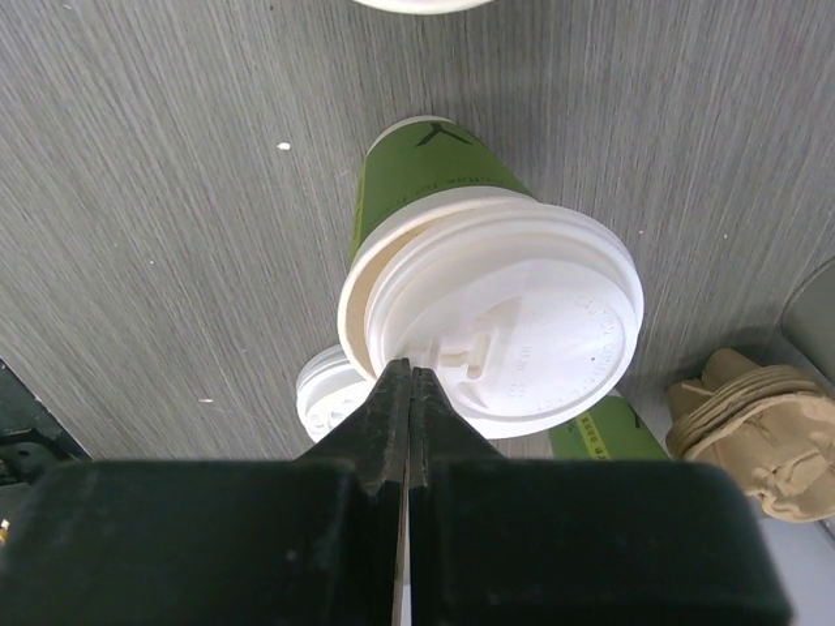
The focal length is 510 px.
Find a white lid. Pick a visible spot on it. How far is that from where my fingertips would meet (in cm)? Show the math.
Where the fingertips would meet: pixel (409, 374), depth ~ 14.9 cm
White lid: pixel (514, 299), depth ~ 13.7 cm
Forward = object depth - fingertip depth = 13.7 - 14.9 = -1.2 cm
Right of the fingertips ~ 2.8 cm
Down from the fingertips ~ -2.2 cm
Distance = sqrt(forward**2 + right**2 + down**2) = sqrt((-1.2)**2 + 2.8**2 + (-2.2)**2) = 3.8 cm
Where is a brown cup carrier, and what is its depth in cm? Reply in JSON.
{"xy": [737, 403], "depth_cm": 32.8}
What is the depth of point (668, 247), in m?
0.307
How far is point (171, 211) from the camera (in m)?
0.250
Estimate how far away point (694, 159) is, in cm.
27.1
